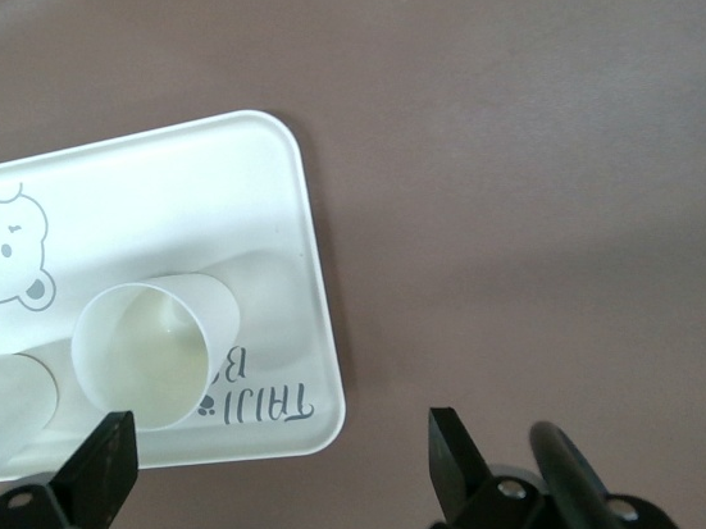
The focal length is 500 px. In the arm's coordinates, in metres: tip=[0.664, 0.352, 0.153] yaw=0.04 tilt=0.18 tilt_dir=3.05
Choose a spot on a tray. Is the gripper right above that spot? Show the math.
Tray: at (273, 441)
Spot straight below the gripper: (338, 306)
Offset right in the image ~ -0.044 m
Offset up in the image ~ -0.090 m
Image right, in the arm's axes = (cos(yaw), sin(yaw)) = (cos(0.04), sin(0.04)) = (0.999, 0.040)
Image up, in the arm's axes = (-sin(yaw), cos(yaw)) = (-0.040, 0.999)
Move = offset right * image right + offset up * image up = -0.044 * (0.999, 0.040) + (-0.090) * (-0.040, 0.999) = (-0.040, -0.092) m
New position = tip + move = (0.664, 0.352) + (-0.040, -0.092) = (0.624, 0.260) m
Distance to move = sqrt((-0.040)**2 + (-0.092)**2) = 0.100 m
Lined up (within 0.02 m)? 0.100 >= 0.02, so no
